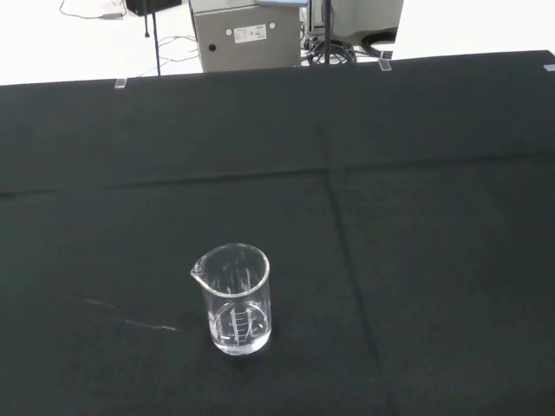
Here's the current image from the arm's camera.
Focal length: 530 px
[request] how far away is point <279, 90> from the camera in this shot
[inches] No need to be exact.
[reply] 37 inches.
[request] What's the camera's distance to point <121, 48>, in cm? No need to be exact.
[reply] 271 centimetres.
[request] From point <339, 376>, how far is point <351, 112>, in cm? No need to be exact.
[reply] 50 centimetres.
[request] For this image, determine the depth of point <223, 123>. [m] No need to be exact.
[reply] 0.87 metres.
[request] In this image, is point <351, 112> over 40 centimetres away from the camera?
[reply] Yes.
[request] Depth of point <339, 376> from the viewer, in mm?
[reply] 513 millimetres.
